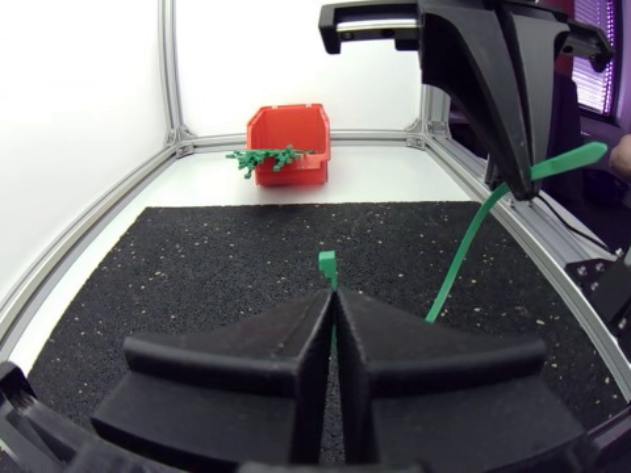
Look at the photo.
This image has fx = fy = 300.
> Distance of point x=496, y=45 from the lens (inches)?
about 3.2 in
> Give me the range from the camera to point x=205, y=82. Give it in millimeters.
about 699 mm
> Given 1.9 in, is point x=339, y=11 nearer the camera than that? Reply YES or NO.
NO
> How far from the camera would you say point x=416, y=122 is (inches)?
about 28.9 in
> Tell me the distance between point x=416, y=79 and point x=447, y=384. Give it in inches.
about 32.3 in
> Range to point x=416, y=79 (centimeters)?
about 68.5 cm
